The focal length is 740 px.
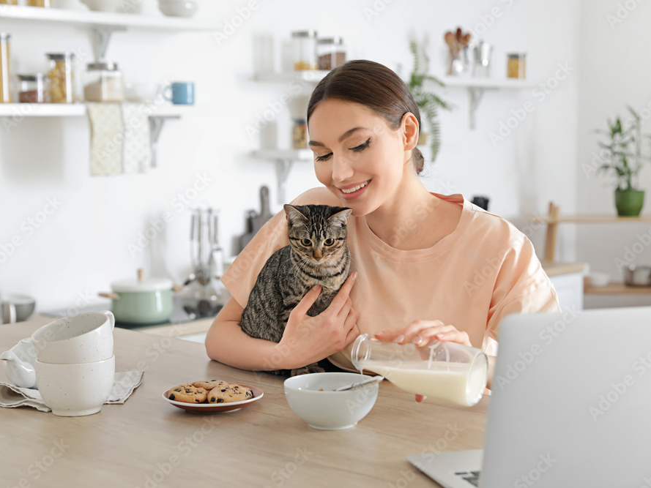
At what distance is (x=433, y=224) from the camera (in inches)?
58.5

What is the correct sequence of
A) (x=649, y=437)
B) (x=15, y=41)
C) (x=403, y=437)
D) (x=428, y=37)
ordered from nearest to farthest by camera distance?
(x=649, y=437), (x=403, y=437), (x=15, y=41), (x=428, y=37)

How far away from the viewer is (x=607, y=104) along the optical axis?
4.34 meters

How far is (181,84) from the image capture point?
9.05ft

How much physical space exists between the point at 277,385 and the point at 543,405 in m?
0.62

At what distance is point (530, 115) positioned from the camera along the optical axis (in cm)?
426

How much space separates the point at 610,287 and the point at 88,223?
2.75m

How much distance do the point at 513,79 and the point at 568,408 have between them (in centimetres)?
350

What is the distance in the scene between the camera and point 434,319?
4.57 ft

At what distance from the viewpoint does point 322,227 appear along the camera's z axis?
134 cm

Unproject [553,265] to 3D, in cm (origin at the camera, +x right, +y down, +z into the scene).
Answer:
(116, 11, 376)

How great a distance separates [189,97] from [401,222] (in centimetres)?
154

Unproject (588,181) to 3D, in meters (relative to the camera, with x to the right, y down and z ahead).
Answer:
(1.59, -0.38, 4.47)

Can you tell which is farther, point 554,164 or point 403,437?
point 554,164

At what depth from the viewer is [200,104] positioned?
3.01 m

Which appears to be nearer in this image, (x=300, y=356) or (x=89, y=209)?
(x=300, y=356)

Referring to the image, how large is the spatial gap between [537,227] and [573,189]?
44 centimetres

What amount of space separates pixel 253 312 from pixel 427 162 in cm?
59

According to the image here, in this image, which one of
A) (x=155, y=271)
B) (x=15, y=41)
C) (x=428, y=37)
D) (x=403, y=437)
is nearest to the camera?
(x=403, y=437)

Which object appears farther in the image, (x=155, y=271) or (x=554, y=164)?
(x=554, y=164)

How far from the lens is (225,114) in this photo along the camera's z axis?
3091mm

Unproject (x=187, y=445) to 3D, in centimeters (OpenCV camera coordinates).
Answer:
(-18, 26, 97)

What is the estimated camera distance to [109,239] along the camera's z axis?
9.23ft
